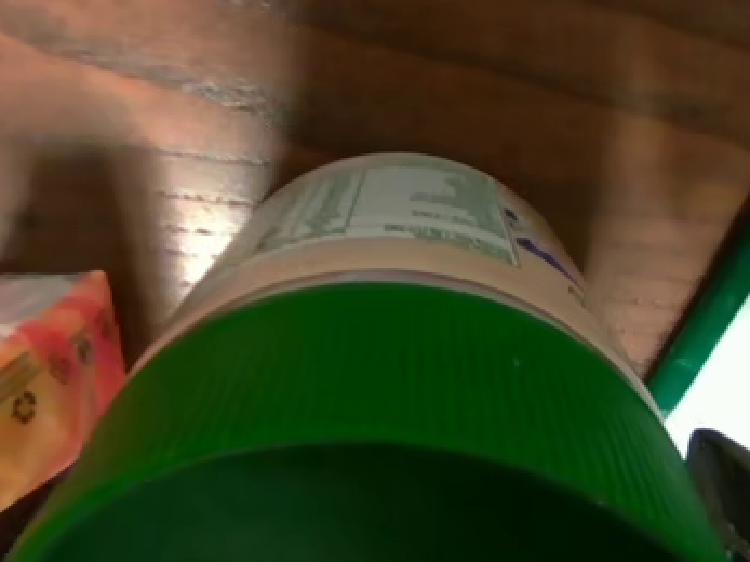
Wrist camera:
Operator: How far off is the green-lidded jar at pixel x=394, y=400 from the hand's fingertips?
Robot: About 0.049 meters.
